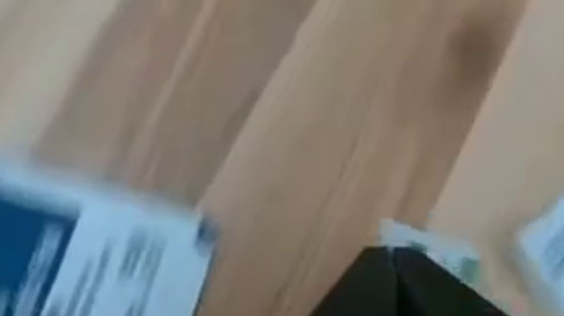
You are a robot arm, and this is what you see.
What distance is the spot at [503, 133] from the camera at? Roughly is fine.
142 mm
what depth is the spot at [413, 64] at
Roughly is fine.
144 mm
Tell me the distance from the viewpoint to the spot at [217, 133]. Roughly is fine.
137 mm
I'm checking: the spot at [317, 160] further than 300 mm from the camera?
No
So how far away from us is the spot at [1, 288] in this picture? Roughly is fine.
126 mm
What depth does the camera see the spot at [379, 92] at? Roughly is fine.
142 mm
the depth at the spot at [225, 308]? Roughly is fine.
128 mm
